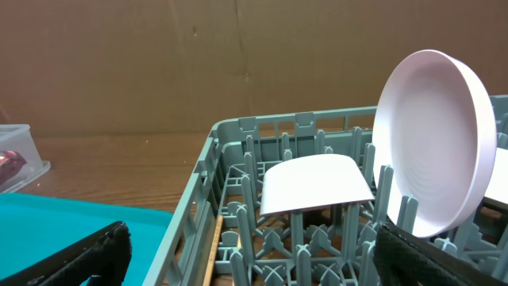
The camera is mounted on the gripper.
lateral gap from the jaws to the dish rack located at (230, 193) ... 36 millimeters left
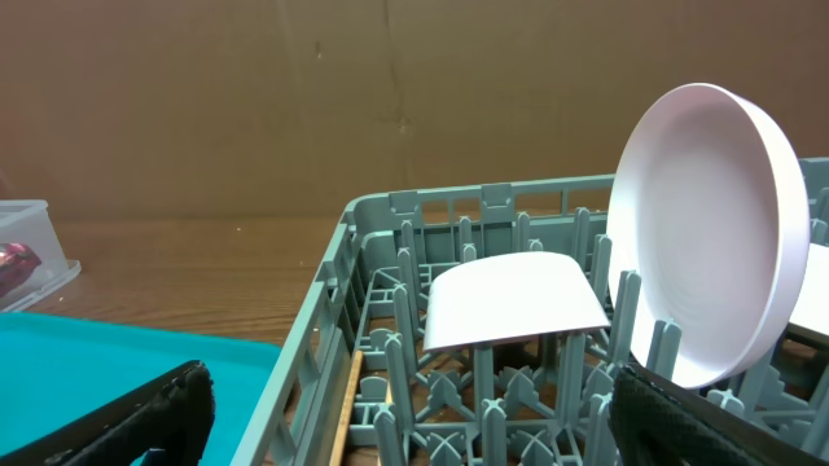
lateral gap from the jaws to the dish rack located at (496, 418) ... 39 millimeters right
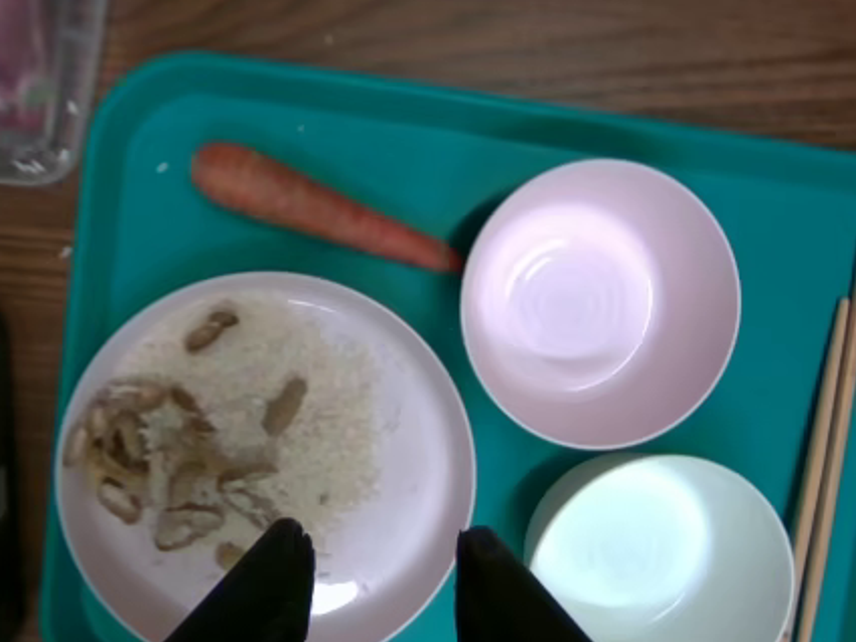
lateral gap from the jaws to the carrot ... 57 millimeters left
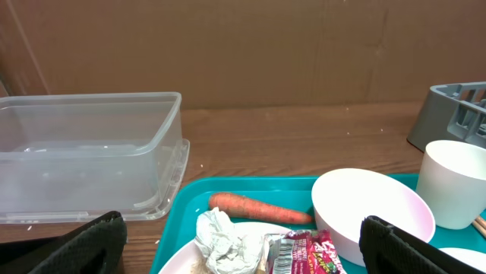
lateral gap from the jaws to the pale plate located at (184, 258) ... 59 millimeters left
